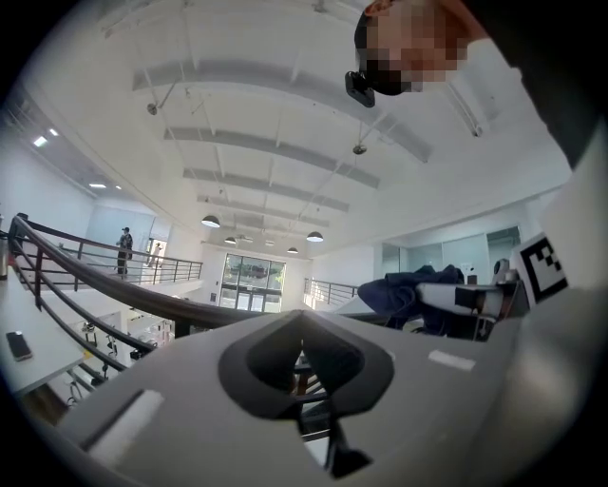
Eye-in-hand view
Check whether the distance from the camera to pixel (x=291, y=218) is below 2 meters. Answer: nope
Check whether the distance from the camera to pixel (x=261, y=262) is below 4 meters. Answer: nope
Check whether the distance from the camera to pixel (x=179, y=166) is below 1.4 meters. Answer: nope
